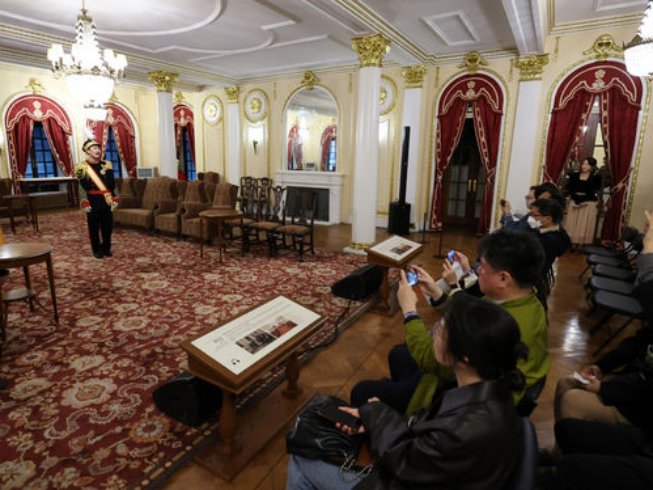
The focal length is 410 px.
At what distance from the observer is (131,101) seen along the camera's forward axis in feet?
41.5

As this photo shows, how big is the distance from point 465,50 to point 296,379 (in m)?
7.47

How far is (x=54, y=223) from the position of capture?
9055 millimetres

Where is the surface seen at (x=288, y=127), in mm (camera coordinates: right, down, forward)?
(-1058, -3133, 11077)

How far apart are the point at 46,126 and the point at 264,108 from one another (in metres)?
6.03

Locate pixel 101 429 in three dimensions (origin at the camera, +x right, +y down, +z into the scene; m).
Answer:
(-1.35, 1.10, 2.30)

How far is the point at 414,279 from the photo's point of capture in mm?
2098

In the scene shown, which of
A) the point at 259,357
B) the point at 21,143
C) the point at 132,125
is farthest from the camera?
the point at 132,125

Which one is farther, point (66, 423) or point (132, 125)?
point (132, 125)

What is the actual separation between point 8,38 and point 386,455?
9045mm

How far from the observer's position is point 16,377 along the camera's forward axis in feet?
9.03

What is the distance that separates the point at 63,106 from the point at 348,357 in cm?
1159

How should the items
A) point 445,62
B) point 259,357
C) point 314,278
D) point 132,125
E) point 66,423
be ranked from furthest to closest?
1. point 132,125
2. point 445,62
3. point 314,278
4. point 66,423
5. point 259,357

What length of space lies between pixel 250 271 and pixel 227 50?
4912 millimetres

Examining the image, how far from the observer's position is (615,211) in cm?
740

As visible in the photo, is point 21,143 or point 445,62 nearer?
point 445,62

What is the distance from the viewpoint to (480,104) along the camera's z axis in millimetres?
8293

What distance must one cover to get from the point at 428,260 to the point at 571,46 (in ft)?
14.4

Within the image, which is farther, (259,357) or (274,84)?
(274,84)

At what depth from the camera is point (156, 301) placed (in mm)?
4346

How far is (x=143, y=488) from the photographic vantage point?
1.89 metres

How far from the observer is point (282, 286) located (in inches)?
197

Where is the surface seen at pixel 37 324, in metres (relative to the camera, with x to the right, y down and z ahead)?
(-2.75, 0.75, 3.65)
